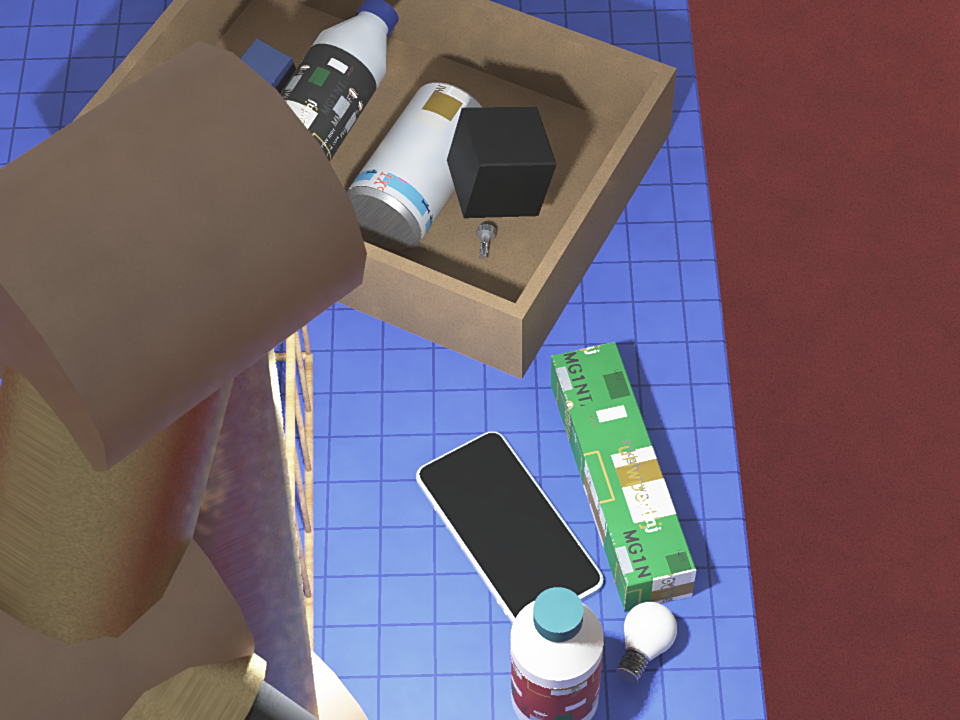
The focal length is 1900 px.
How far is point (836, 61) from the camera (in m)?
2.65
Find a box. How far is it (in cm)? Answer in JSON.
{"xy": [621, 477], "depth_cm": 127.9}
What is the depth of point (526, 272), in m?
1.42
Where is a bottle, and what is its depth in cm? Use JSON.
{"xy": [556, 658], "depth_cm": 114.1}
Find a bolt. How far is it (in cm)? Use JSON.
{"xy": [485, 237], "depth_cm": 142.7}
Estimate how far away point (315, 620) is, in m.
1.27
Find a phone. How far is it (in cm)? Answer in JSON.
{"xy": [506, 524], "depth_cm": 129.5}
